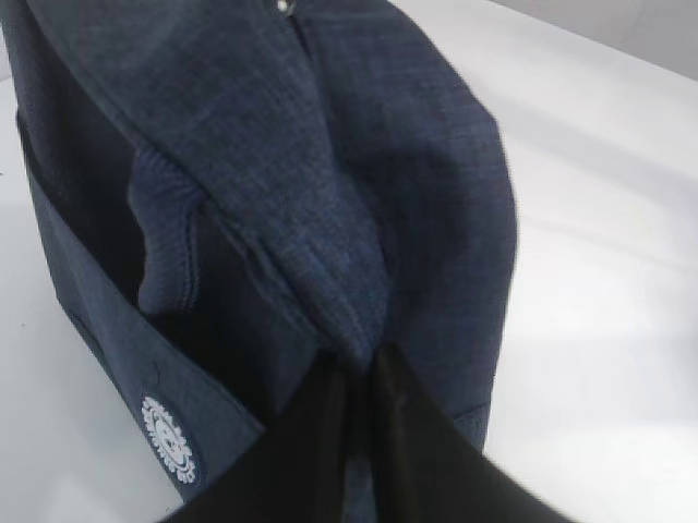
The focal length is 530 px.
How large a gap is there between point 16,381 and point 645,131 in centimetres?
51.0

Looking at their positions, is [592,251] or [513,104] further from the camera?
[513,104]

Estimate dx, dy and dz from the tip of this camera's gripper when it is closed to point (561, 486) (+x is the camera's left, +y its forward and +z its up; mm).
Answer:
(-102, 145, -87)

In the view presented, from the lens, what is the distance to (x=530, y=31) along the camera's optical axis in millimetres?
580

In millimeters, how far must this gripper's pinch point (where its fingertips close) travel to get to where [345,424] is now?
36

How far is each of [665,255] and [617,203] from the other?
5.3cm

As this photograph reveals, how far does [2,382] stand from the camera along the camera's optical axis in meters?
0.254

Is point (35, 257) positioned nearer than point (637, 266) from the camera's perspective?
Yes

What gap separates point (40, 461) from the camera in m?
0.236

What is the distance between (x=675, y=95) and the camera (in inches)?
21.17

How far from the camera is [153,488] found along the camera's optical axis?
0.773ft

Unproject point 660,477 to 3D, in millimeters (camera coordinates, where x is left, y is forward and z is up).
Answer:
(-160, 277, -120)

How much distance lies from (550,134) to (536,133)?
0.013m

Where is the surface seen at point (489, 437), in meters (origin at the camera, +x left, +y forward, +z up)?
(-0.071, 0.275, -0.099)

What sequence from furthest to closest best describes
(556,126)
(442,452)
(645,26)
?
1. (645,26)
2. (556,126)
3. (442,452)

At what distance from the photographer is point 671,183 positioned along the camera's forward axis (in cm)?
44.3

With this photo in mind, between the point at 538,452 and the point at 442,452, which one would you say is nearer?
the point at 442,452

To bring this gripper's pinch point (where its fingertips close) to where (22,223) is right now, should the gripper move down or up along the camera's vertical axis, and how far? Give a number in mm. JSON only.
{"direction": "up", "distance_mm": 43}

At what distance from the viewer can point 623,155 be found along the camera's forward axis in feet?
1.501

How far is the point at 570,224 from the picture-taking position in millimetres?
390

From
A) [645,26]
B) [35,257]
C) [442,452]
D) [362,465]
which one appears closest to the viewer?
[442,452]

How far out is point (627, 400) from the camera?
0.304 metres

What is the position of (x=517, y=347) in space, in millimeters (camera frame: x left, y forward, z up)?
(-98, 314, -60)

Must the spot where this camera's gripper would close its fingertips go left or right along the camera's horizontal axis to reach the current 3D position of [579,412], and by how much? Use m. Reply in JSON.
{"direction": "right", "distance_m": 0.123}

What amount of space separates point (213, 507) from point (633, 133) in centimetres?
51.3

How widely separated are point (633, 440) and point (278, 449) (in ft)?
0.902

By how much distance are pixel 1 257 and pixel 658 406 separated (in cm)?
37.4
